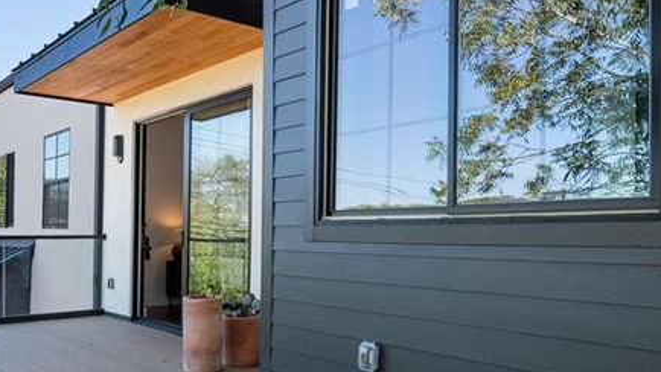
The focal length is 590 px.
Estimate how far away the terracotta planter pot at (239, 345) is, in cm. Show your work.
Opposite edges: (241, 316), (241, 368)
True size ≈ 39.1 cm
Size in the image = 368 − 316 = 52 px
Distance = focal length × true size / size in the image = 590 × 39.1 / 52 = 443.6 cm
